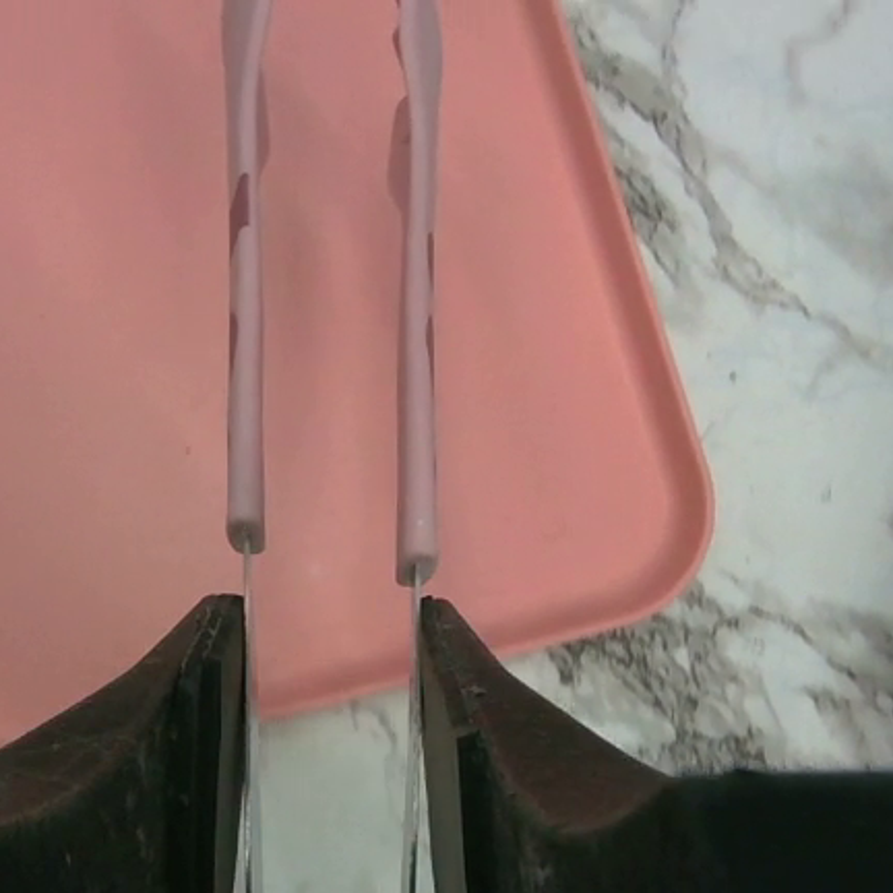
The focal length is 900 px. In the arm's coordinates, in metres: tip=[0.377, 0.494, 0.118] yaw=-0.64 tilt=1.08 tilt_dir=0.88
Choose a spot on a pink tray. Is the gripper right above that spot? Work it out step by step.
Pink tray: pixel (9, 122)
Going straight down, the gripper lands at: (315, 644)
Gap right in the picture ≈ -0.090 m
Gap up in the picture ≈ 0.148 m
Picture right, in the arm's axes = (cos(yaw), sin(yaw)) = (cos(-0.64), sin(-0.64)) = (0.802, -0.597)
Picture up, in the arm's axes = (-sin(yaw), cos(yaw)) = (0.597, 0.802)
Move = gap right * picture right + gap up * picture up = -0.090 * (0.802, -0.597) + 0.148 * (0.597, 0.802) = (0.016, 0.172) m
Goal = tip + move = (0.377, 0.494) + (0.016, 0.172) = (0.393, 0.666) m
Distance to move = sqrt(0.016^2 + 0.172^2) = 0.173 m
Lined up (within 0.02 m)? 0.173 >= 0.02, so no
